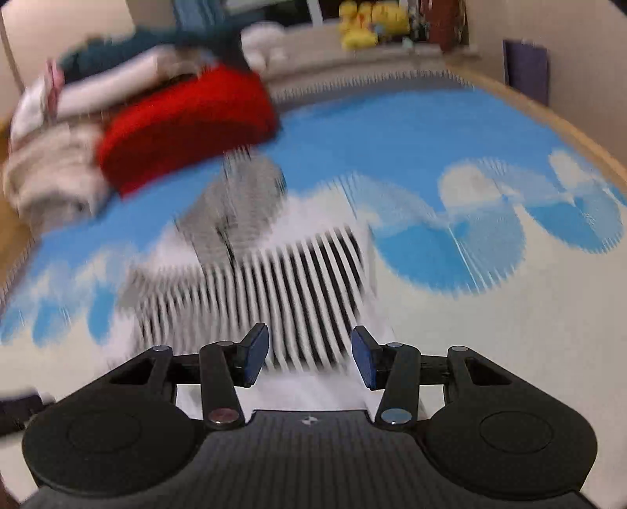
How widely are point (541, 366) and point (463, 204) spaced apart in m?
0.31

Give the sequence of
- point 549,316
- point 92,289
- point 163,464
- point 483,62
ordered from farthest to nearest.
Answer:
point 483,62 > point 92,289 > point 549,316 > point 163,464

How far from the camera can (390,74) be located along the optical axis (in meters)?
1.09

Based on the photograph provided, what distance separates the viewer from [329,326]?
35.9 cm

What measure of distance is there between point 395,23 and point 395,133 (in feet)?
2.65

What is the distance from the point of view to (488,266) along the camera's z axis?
36.2 centimetres

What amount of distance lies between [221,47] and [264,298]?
0.84 m

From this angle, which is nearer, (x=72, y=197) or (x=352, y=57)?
(x=72, y=197)

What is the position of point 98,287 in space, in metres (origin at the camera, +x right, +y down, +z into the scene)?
(-0.485, 0.055, 0.537)

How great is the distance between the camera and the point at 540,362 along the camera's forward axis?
0.25 m

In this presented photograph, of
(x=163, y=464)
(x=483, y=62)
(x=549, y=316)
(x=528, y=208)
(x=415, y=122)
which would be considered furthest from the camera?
(x=483, y=62)

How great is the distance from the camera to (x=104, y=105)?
68.1 centimetres

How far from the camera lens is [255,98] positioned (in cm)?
75.0

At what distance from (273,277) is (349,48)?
1.14 m

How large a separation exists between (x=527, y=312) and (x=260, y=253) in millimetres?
414

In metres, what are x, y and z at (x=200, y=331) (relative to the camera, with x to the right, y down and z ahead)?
(-0.160, 0.098, 0.395)

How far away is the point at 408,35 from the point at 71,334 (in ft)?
5.45

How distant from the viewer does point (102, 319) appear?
464 mm

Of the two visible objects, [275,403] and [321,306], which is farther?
[321,306]

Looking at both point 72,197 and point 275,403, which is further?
point 72,197

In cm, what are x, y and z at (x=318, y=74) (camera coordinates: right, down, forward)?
(2.9, -82.4, 108.9)

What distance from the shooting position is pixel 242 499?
35 mm

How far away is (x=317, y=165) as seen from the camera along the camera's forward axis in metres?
0.65
